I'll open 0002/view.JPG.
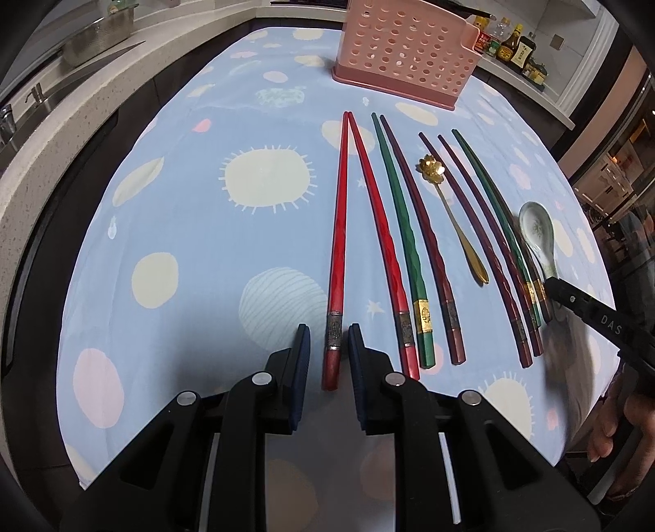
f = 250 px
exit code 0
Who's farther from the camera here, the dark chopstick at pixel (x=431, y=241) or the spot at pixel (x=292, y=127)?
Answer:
the spot at pixel (x=292, y=127)
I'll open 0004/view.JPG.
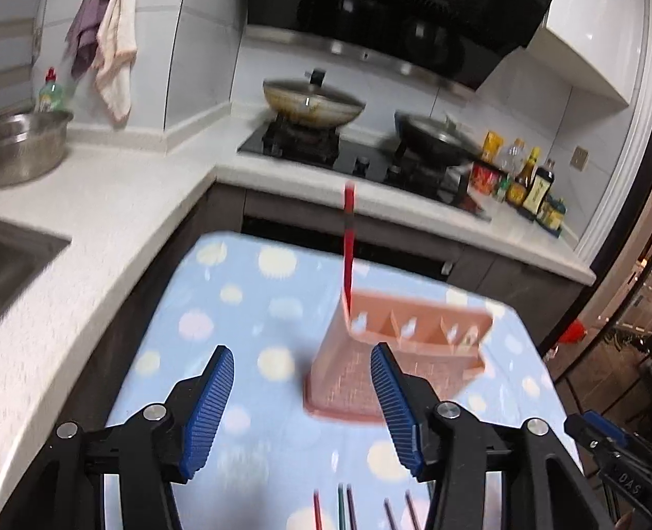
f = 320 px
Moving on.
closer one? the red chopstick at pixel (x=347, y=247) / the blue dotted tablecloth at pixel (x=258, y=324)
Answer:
the red chopstick
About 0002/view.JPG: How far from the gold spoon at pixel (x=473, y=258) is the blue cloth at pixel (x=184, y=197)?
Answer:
209 mm
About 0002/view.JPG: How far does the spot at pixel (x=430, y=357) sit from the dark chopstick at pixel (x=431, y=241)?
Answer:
77 mm
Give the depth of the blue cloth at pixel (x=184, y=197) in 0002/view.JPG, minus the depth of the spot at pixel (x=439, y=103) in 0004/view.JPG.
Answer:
-956 mm
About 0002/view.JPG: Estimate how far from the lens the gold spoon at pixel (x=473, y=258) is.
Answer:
163 mm
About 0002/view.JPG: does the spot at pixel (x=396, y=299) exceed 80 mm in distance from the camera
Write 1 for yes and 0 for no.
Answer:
1
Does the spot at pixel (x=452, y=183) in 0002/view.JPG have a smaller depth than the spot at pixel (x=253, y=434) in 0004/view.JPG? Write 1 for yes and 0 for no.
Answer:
1
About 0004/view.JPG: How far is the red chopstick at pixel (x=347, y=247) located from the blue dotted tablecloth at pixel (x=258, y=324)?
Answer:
192 mm
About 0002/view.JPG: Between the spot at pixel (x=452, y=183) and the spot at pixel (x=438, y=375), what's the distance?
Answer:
160 mm
